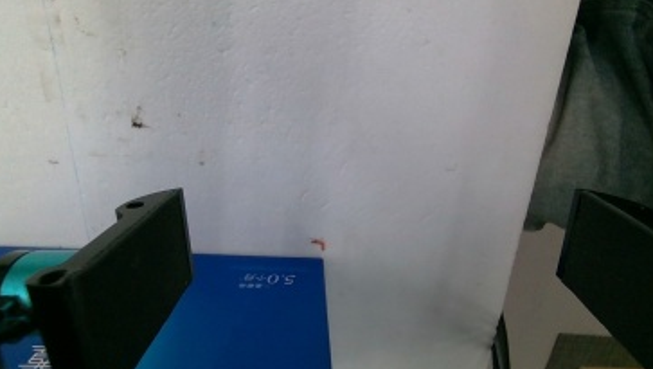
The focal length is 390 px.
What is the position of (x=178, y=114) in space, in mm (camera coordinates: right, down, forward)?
(-87, -41, 235)

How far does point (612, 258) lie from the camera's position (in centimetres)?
7.7

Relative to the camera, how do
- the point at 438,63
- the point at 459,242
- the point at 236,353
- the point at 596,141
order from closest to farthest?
1. the point at 236,353
2. the point at 438,63
3. the point at 459,242
4. the point at 596,141

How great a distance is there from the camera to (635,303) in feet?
0.235

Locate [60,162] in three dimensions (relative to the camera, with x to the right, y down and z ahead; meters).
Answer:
(-0.160, -0.013, 0.240)

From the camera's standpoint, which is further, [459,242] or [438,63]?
[459,242]

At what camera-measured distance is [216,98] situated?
233 mm

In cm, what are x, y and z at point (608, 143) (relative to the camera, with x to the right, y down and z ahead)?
(22.9, -3.4, 30.7)

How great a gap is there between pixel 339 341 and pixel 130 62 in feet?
0.759

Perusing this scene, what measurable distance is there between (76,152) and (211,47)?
104mm

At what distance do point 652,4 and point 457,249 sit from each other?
0.821 feet

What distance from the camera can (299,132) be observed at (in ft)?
0.790

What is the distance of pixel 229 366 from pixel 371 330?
0.460 feet

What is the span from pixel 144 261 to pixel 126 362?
0.062 feet

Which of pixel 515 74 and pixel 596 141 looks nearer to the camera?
pixel 515 74

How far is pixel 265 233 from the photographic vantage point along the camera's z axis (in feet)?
0.855

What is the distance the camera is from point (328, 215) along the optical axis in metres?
0.258

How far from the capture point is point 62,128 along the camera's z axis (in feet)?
0.767

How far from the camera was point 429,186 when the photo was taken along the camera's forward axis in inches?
10.04

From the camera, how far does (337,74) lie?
23.1cm

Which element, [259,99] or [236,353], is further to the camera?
[259,99]

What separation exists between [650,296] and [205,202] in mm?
229

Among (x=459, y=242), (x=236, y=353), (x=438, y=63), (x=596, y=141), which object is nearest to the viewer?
(x=236, y=353)
